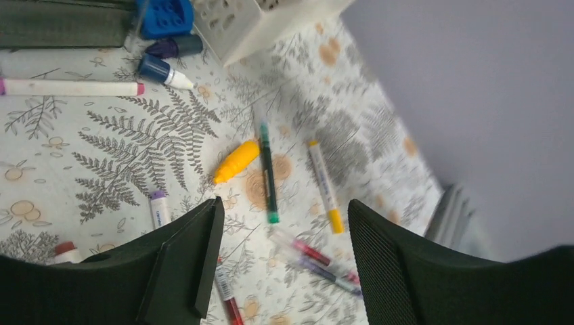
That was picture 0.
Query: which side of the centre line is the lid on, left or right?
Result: left
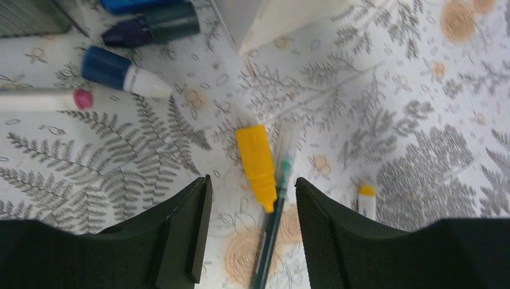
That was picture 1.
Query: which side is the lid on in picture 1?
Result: left
